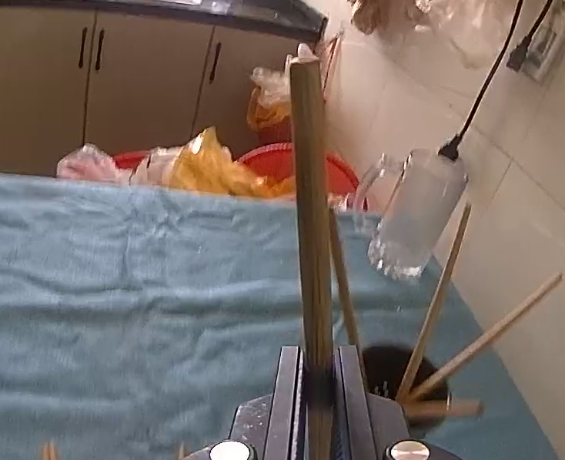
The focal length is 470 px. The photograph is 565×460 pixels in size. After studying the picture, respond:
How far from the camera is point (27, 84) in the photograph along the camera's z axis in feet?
4.254

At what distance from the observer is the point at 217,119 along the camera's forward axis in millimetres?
1537

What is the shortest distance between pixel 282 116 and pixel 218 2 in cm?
50.7

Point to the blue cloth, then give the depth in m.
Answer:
(54, 309), 0.410 m

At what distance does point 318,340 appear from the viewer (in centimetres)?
10.9

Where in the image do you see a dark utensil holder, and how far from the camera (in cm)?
[389,367], 34.6 cm

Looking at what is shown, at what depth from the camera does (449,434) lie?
410mm

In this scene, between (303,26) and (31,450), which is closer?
(31,450)

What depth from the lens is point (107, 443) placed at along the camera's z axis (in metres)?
0.322

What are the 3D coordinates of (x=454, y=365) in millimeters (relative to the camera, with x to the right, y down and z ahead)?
(127, 101, 325)

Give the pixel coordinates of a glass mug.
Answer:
[416,217]

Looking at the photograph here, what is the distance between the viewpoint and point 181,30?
1.333 m

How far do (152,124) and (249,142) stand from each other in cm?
33.9

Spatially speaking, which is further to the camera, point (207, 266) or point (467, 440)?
point (207, 266)

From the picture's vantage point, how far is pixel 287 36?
1.412m

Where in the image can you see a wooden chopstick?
(310, 217)

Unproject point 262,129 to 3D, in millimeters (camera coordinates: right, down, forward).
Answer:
(-62, -293, 1369)

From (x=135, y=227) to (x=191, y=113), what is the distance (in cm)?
104.2

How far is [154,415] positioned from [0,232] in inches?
11.13

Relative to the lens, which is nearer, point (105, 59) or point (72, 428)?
point (72, 428)

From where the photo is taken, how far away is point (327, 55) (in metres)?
1.348
